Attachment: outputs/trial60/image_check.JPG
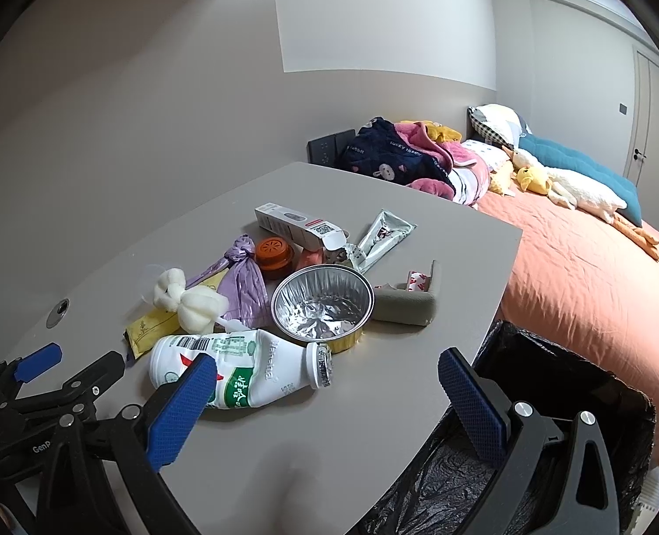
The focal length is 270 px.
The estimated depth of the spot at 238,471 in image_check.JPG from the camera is 5.4 inches.
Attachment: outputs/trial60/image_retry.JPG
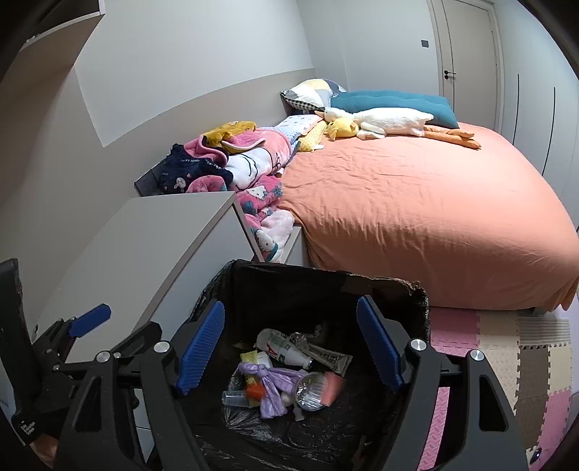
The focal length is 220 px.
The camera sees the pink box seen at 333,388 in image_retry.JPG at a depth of 14.3 inches.
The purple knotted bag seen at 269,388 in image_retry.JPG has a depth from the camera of 15.3 inches.
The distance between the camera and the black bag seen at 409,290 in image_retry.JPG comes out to 11.4 inches.
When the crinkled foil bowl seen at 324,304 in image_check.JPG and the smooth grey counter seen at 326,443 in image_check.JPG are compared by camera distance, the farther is the crinkled foil bowl.
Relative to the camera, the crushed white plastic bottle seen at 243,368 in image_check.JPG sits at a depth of 6.9 inches.
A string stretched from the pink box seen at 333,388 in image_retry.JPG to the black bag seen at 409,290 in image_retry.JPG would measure 9.6 inches.
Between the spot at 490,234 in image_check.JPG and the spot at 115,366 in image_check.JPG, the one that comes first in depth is the spot at 115,366 in image_check.JPG.
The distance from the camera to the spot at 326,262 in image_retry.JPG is 34.4 inches.
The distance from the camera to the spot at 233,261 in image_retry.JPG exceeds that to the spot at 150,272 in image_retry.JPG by 4.4 inches.
